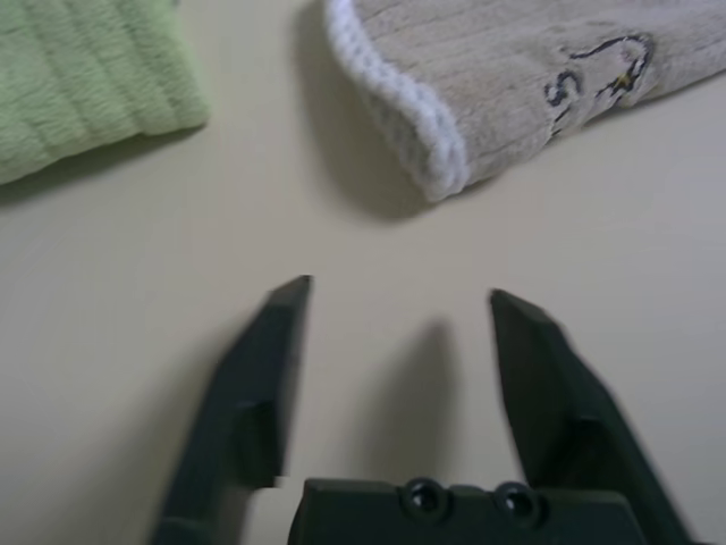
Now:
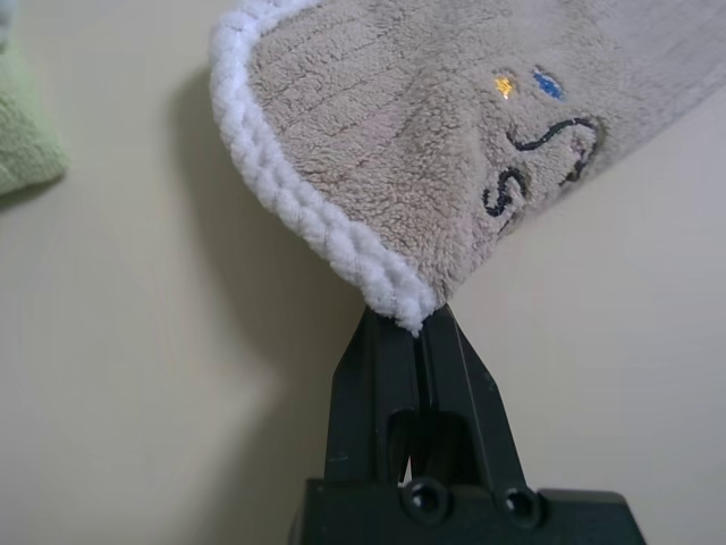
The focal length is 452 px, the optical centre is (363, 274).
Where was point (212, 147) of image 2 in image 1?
[319, 57]
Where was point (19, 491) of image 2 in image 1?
[161, 277]
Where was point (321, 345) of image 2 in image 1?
[389, 206]
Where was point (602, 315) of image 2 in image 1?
[641, 208]
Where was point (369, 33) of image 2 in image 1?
out of view
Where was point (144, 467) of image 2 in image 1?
[246, 274]
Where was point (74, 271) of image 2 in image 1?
[209, 138]
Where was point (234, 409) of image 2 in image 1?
[316, 243]
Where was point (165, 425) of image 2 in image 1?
[264, 248]
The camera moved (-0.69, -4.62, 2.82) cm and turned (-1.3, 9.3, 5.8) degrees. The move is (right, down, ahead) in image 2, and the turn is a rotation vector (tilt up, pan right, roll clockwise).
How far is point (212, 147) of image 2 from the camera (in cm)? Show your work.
In image 1: (319, 57)
Lens distortion: small
Without the rotation = (319, 57) rotated by (1.3, -9.3, -5.8) degrees = (219, 46)
Shift in y = 46 - 147 = -101 px
Pixels from centre = 46 - 274 = -228 px
Depth = (focal length × move down - pixels from centre × move ahead) / shift = (452 × (-4.62) - (-228) × 2.82) / (-101) = (-2088.24 - (-642.96)) / (-101) = -1445.28 / (-101) = 14.3 cm
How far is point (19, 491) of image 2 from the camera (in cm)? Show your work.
In image 1: (161, 277)
Lens distortion: small
Without the rotation = (161, 277) rotated by (1.3, -9.3, -5.8) degrees = (66, 293)
Shift in y = 293 - 491 = -198 px
Pixels from centre = 293 - 274 = 19 px
Depth = (focal length × move down - pixels from centre × move ahead) / shift = (452 × (-4.62) - 19 × 2.82) / (-198) = (-2088.24 - 53.58) / (-198) = -2141.82 / (-198) = 10.8 cm
